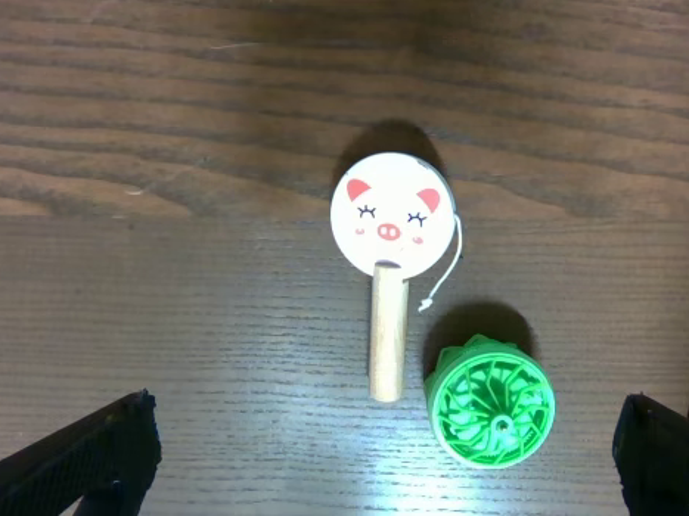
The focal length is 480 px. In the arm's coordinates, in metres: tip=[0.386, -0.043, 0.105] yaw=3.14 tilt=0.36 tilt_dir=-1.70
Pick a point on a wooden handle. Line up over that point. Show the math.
Wooden handle: pixel (391, 286)
Spot straight below the gripper: (365, 301)
Error right in the image ≈ 0.010 m
Error up in the image ≈ 0.010 m
Image right, in the arm's axes = (cos(yaw), sin(yaw)) = (cos(3.14), sin(3.14)) = (-1.000, 0.002)
Image up, in the arm's axes = (-sin(yaw), cos(yaw)) = (-0.002, -1.000)
Move = error right · image right + error up · image up = 0.010 · (-1.000, 0.002) + 0.010 · (-0.002, -1.000) = (-0.010, -0.010) m
Goal = tip + move = (0.386, -0.043) + (-0.010, -0.010) = (0.376, -0.053) m
Distance to move = √((-0.010)² + (-0.010)²) = 0.014 m
Lined up to begin with (within 0.02 m)? 0.014 < 0.02, so yes
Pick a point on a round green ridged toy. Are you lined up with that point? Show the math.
Round green ridged toy: pixel (489, 391)
Spot straight below the gripper: (365, 301)
Error right in the image ≈ 0.049 m
Error up in the image ≈ -0.031 m
Image right, in the arm's axes = (cos(yaw), sin(yaw)) = (cos(3.14), sin(3.14)) = (-1.000, 0.002)
Image up, in the arm's axes = (-sin(yaw), cos(yaw)) = (-0.002, -1.000)
Move = error right · image right + error up · image up = 0.049 · (-1.000, 0.002) + (-0.031) · (-0.002, -1.000) = (-0.049, 0.031) m
Goal = tip + move = (0.386, -0.043) + (-0.049, 0.031) = (0.337, -0.012) m
Distance to move = √((-0.049)² + 0.031²) = 0.058 m
Lined up (within 0.02 m)? 0.058 ≥ 0.02, so no
